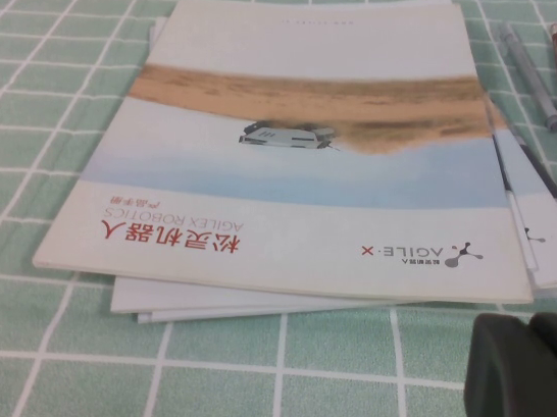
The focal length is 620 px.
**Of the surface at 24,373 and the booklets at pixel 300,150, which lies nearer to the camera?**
The surface at 24,373.

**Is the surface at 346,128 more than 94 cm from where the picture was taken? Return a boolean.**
False

